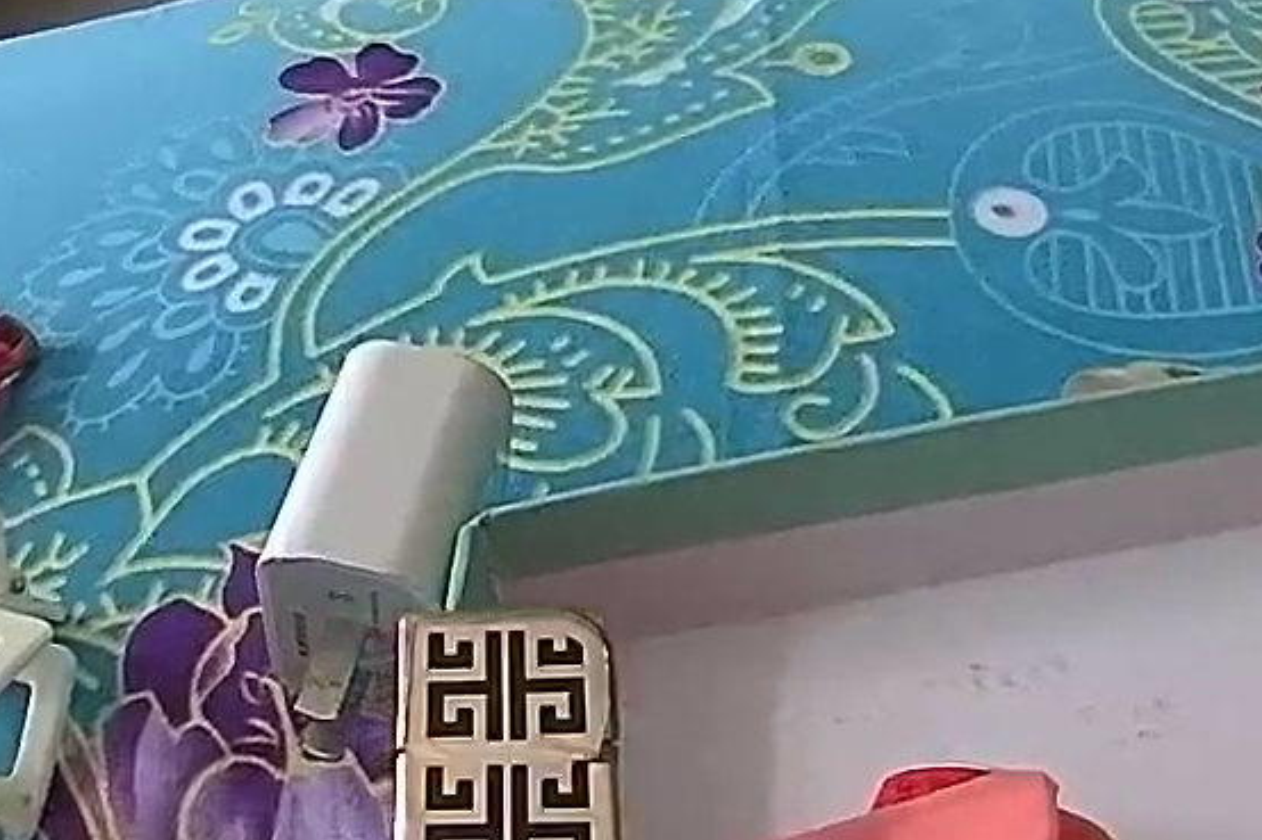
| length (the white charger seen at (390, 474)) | 6.2cm |
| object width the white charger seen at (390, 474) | 2.5cm |
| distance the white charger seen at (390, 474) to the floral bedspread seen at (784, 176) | 12.7cm |
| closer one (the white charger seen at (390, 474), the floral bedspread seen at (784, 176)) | the white charger |
